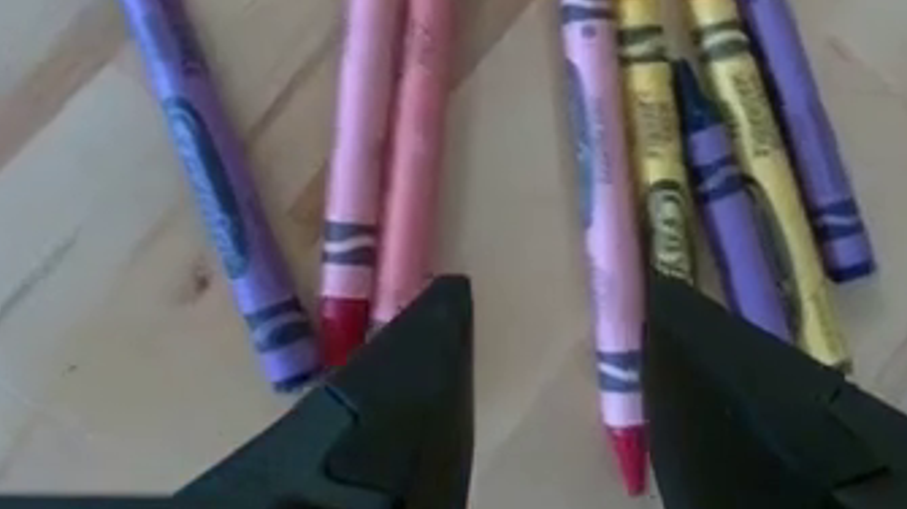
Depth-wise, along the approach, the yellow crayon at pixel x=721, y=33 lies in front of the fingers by 0.05 meters.
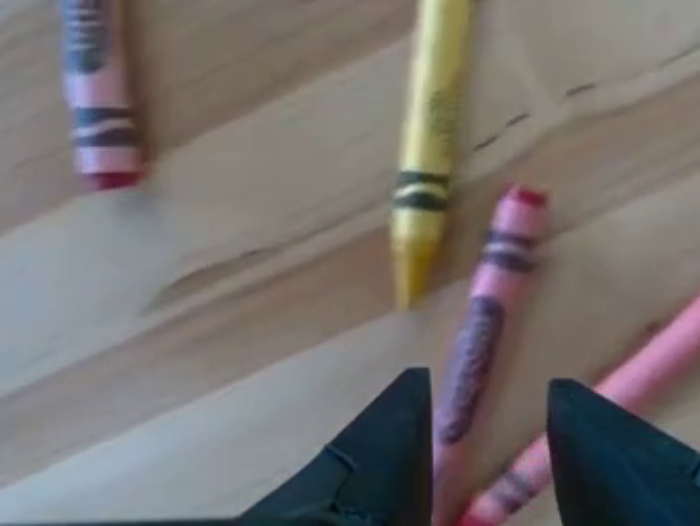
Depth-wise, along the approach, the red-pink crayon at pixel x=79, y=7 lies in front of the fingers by 0.02 meters.
